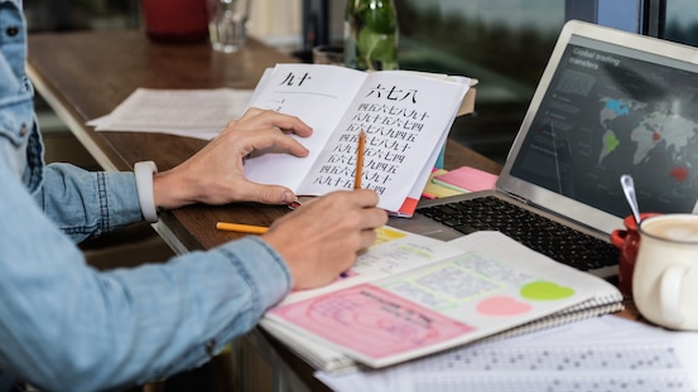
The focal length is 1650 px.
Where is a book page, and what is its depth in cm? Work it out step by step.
Position in the image: (389, 136)
Opposite edges: (302, 194), (466, 81)
Size in pixels = √((466 - 302)² + (194 - 81)²) = 199 px
True size ≈ 21.3 cm
Depth = focal length × true size / size in pixels = 1650 × 21.3 / 199 = 176.6 cm
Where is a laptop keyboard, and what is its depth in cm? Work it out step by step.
Position in the image: (526, 230)
Opposite edges: (418, 209), (617, 260)
Size in pixels = √((617 - 418)² + (260 - 209)²) = 205 px
True size ≈ 21.1 cm
Depth = focal length × true size / size in pixels = 1650 × 21.1 / 205 = 169.8 cm
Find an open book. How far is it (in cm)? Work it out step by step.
Position in the image: (432, 300)
Opposite edges: (260, 323), (609, 282)
Size in pixels = √((609 - 260)² + (323 - 282)²) = 351 px
True size ≈ 31.8 cm
Depth = focal length × true size / size in pixels = 1650 × 31.8 / 351 = 149.5 cm
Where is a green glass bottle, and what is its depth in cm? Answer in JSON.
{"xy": [371, 19], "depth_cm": 220.4}
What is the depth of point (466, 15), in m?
2.46
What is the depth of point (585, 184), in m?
1.72
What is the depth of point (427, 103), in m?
1.76
